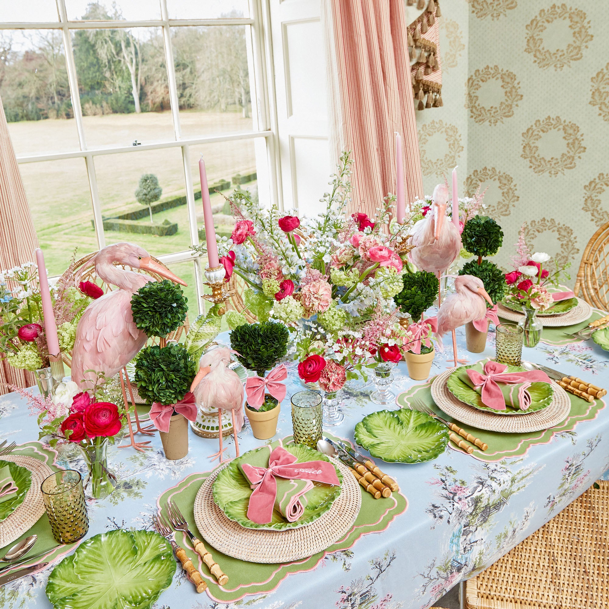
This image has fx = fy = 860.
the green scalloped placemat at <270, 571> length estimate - 0.4 m
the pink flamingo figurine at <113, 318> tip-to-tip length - 0.5 m
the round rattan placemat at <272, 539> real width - 0.3 m
